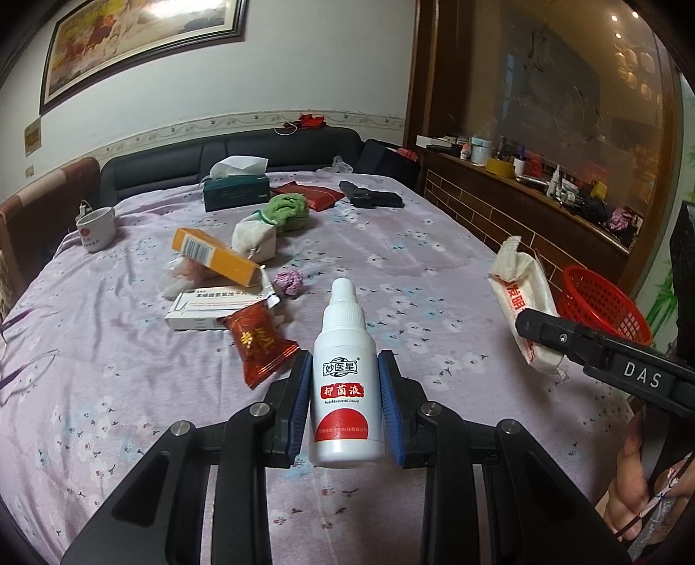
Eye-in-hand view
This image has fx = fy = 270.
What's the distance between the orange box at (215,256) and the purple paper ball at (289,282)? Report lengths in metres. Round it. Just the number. 0.08
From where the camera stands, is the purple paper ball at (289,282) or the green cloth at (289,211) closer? purple paper ball
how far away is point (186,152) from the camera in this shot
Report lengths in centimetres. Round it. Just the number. 124
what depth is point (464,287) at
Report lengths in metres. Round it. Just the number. 0.33
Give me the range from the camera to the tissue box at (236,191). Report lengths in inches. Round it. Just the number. 19
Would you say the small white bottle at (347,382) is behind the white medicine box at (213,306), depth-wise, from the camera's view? No
